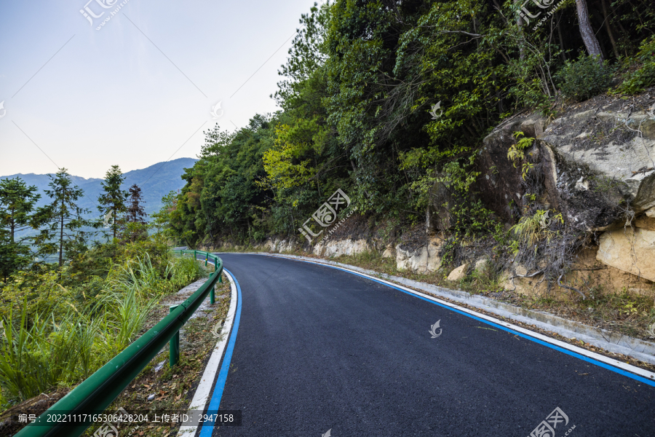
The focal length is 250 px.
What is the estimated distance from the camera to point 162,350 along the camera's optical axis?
364 cm

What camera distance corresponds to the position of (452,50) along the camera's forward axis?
23.6ft

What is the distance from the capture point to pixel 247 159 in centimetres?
2533

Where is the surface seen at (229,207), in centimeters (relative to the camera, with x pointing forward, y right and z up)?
(2655, -1038, 120)

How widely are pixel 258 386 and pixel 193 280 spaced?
21.4 ft

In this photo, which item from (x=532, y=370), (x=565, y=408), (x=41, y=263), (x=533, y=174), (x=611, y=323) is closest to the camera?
(x=565, y=408)

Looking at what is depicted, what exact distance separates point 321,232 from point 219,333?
12332mm

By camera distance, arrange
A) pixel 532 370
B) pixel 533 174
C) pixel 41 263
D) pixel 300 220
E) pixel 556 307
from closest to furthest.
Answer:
pixel 532 370
pixel 556 307
pixel 533 174
pixel 41 263
pixel 300 220

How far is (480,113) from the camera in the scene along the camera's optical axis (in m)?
7.46

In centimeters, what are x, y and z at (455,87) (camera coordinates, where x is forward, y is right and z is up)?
(710, 362, 371)

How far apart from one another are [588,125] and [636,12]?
3.34m

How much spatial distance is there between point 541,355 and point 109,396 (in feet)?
14.4

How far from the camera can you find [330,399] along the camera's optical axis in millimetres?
2463

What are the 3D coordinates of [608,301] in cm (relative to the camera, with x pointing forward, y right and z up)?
(387, 435, -128)

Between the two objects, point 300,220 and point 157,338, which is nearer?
point 157,338

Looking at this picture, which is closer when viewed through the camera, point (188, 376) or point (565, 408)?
point (565, 408)

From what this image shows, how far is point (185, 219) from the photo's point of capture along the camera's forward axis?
37906mm

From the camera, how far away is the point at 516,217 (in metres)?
6.00

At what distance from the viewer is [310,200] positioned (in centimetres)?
1661

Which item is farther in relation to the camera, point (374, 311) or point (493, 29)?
point (493, 29)

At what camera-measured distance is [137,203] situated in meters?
23.2

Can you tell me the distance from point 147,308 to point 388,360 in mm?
3979

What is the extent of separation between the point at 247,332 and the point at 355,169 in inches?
364
